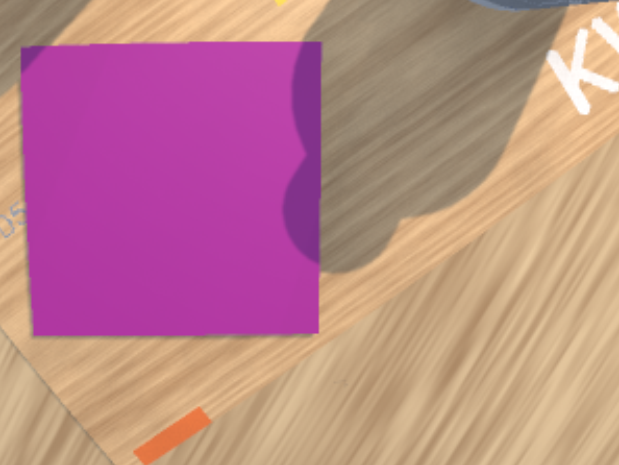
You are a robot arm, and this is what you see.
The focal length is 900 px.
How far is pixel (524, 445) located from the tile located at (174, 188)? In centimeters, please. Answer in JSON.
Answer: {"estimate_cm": 16.3}
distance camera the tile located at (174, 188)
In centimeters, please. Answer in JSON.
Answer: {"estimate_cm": 28.9}
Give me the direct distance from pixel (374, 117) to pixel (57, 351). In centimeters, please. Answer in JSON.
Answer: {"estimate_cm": 13.5}
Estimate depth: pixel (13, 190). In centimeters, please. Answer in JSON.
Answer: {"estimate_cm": 29.0}
